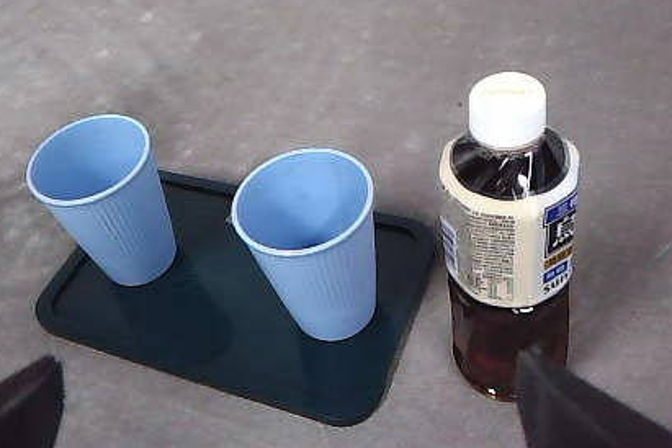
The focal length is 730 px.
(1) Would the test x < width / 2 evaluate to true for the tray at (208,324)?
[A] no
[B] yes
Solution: B
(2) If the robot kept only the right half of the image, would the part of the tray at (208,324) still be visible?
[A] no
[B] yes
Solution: A
